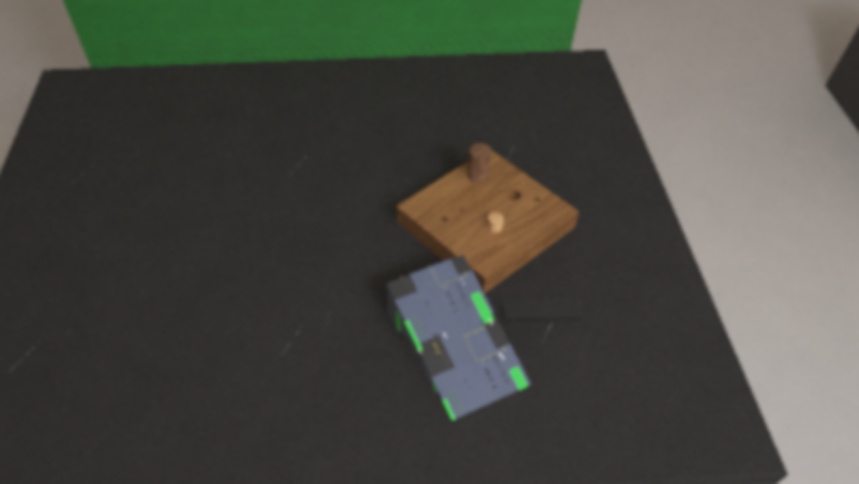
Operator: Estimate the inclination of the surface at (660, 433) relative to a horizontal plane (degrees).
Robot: 0 deg
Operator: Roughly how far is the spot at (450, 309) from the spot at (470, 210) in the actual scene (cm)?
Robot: 14 cm
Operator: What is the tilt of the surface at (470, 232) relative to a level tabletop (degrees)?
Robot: 0 deg
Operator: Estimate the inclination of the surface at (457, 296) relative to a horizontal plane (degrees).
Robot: 19 deg
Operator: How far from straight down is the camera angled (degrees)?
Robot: 42 deg
